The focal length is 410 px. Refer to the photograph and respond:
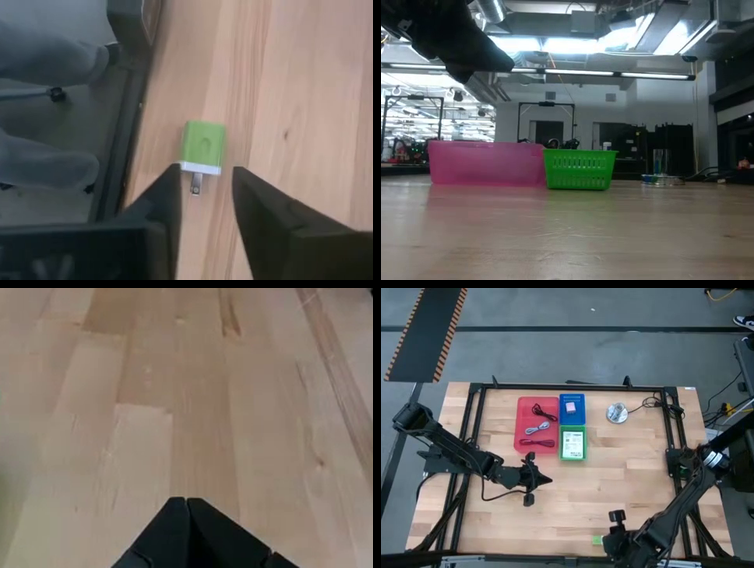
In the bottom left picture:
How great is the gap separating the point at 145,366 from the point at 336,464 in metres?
0.178

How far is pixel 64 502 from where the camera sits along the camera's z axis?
0.852 ft

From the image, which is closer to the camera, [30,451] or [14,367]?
[30,451]

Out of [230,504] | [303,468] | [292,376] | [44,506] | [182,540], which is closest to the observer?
[182,540]

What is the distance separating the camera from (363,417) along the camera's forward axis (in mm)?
364

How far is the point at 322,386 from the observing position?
38.6 centimetres

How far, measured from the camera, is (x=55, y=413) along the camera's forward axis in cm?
31.7

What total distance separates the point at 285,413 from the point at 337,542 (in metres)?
0.119

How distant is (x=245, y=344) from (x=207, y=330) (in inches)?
1.59

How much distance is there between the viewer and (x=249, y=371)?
39.0 centimetres

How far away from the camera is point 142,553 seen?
0.235ft

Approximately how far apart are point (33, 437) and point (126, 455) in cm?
7.1

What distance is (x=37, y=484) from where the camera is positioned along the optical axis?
266 mm

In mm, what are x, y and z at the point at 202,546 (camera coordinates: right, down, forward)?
(3, 23, 80)

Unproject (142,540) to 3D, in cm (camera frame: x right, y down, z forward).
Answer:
(-0.9, 2.1, 7.7)

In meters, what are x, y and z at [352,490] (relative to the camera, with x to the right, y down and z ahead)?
(0.115, 0.044, 0.303)

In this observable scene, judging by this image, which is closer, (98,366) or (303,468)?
(303,468)

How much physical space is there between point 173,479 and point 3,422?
13.8cm

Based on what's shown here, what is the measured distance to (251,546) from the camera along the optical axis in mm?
77

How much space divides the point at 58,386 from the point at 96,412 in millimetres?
45

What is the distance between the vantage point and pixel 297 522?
0.276 m

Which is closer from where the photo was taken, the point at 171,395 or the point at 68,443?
the point at 68,443

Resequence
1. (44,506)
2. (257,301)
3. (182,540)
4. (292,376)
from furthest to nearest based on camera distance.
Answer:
(257,301), (292,376), (44,506), (182,540)
